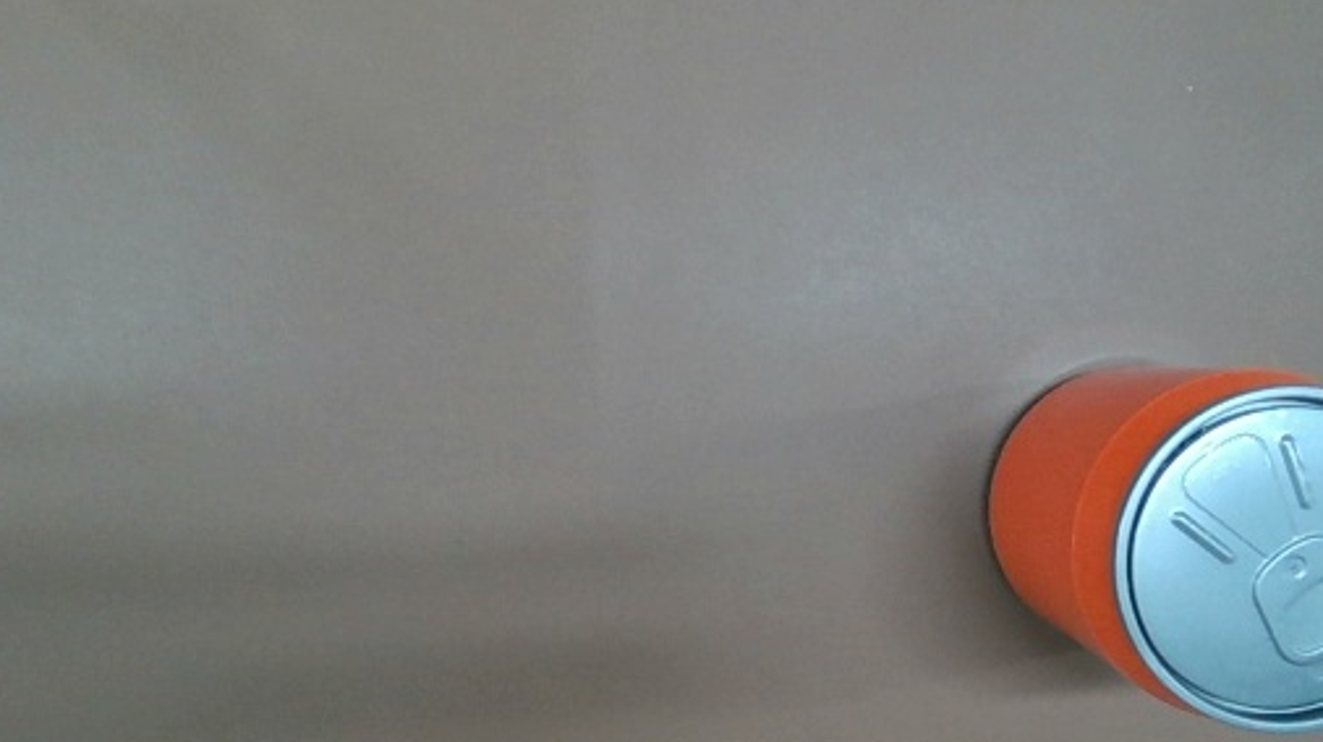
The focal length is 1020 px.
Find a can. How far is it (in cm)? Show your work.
Position in the image: (1238, 531)
Edges: (1171, 701), (1281, 371)
Apparent span = √((1281 - 1171)² + (701 - 371)²) = 348 px
Actual span ≈ 16.5 cm
Depth = focal length × actual span / apparent span = 1020 × 16.5 / 348 = 48.4 cm
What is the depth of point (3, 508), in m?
0.680
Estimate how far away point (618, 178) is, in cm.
65.6
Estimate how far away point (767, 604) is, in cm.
68.1
